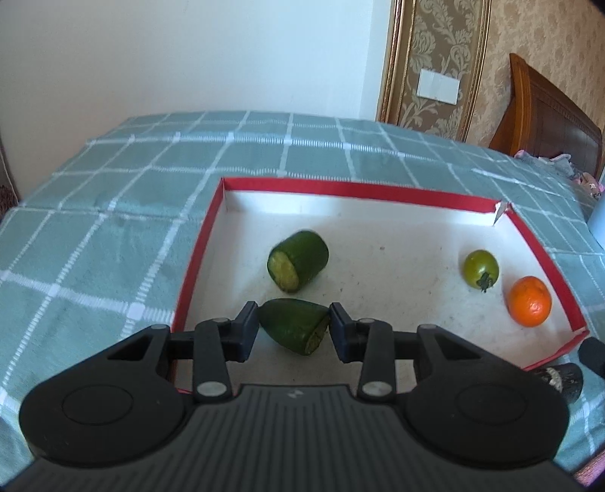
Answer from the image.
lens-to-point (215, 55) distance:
599 mm.
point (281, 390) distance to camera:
61 mm.
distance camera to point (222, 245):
216 mm.
